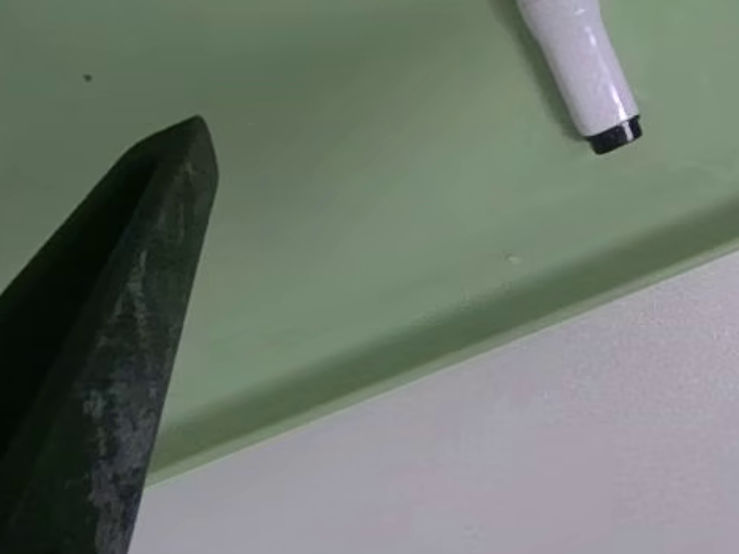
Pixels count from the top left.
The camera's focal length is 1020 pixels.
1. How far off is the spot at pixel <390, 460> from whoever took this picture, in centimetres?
25.0 centimetres
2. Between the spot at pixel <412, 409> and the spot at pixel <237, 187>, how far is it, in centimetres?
6.7 centimetres
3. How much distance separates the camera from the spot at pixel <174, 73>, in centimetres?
22.0 centimetres
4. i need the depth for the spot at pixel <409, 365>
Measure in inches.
9.4 inches
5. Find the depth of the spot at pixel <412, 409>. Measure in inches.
9.7 inches
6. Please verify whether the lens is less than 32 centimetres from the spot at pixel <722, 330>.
yes
